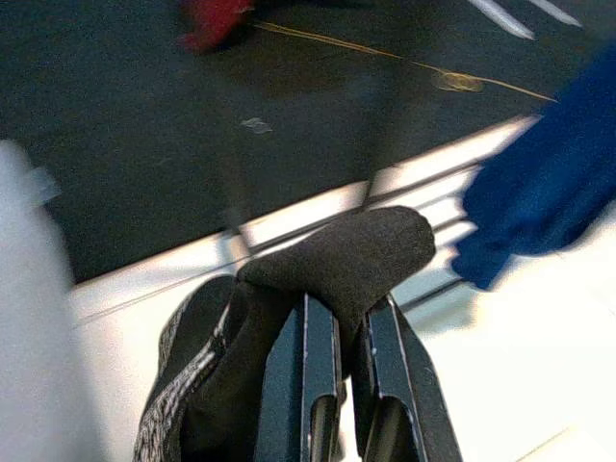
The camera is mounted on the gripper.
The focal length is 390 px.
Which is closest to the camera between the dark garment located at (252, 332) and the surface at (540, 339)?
The dark garment located at (252, 332).
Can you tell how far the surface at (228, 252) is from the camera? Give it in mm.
~850 mm.
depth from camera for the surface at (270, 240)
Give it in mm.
~859 mm.
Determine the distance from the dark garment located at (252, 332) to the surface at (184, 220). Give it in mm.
~831 mm.
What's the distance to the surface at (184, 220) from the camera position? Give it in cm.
~88.1 cm.
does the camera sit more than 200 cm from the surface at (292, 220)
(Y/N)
N.
